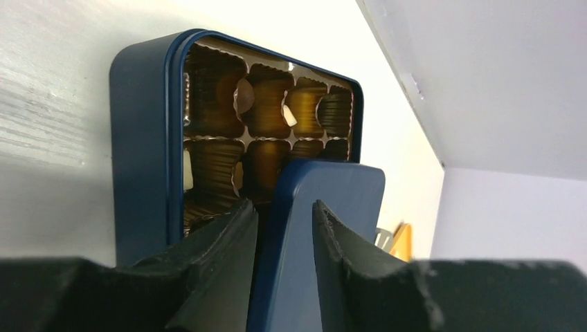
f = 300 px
[request] Pixel (554,173) or pixel (292,23), farther from camera? Tell me briefly.
[reply] Pixel (554,173) is more distant.
[request] Which is at less depth: pixel (558,156) or pixel (524,48)? Tell me briefly.
[reply] I'd say pixel (524,48).
[request] Please report the distance between the lens and pixel (385,48). Round it. Tell me briefly.
[reply] Its depth is about 45 centimetres.
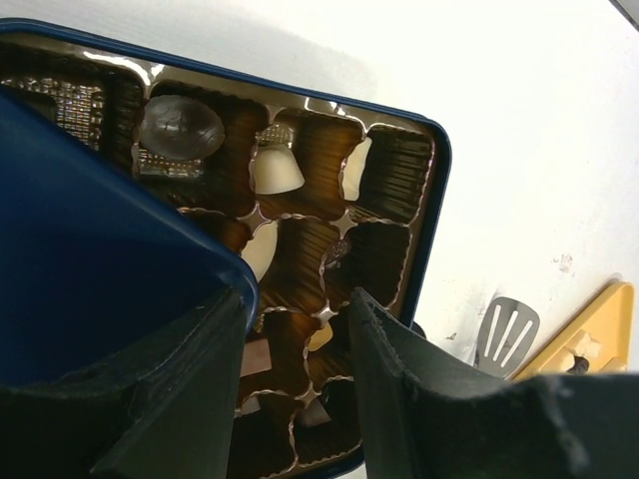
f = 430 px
[request] Pixel (392,412) or pixel (345,198), farther from camera? Tell me briefly.
[reply] Pixel (345,198) is more distant.
[request] Which is at less depth: pixel (185,376) or pixel (637,191)? Tell me briefly.
[reply] I'd say pixel (185,376).
[request] Please report the distance between the lens and pixel (475,287). Round it. Tell me briefly.
[reply] Its depth is about 35 centimetres.
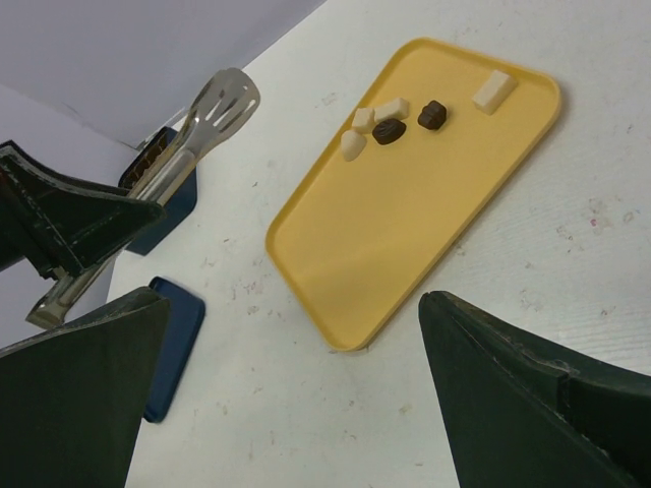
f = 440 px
[request] Pixel (97,315) or pixel (11,337), farther from camera? Tell me briefly.
[reply] Pixel (11,337) is more distant.
[request] Which is at less depth: pixel (646,169) or pixel (413,53)? Tell me briefly.
[reply] I'd say pixel (646,169).
[request] Please report the distance between the lens and pixel (5,290). Round it. Tell me briefly.
[reply] Its depth is about 78 centimetres.
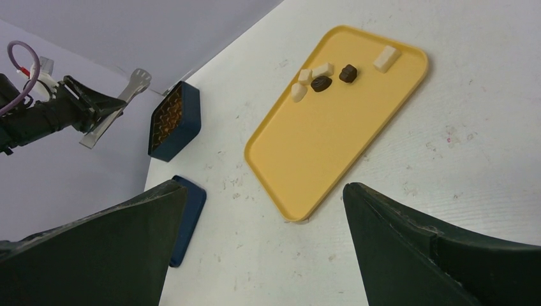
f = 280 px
[request] Pixel (161,42) or pixel (332,71), farther from camera? Tell me briefly.
[reply] Pixel (161,42) is more distant.
[request] Which is at less depth: pixel (500,63) or pixel (295,231)? Tell me briefly.
[reply] I'd say pixel (500,63).
[request] Please report the distance between the lens and pixel (518,99). Round it. Tell me briefly.
[reply] Its depth is about 28 centimetres.
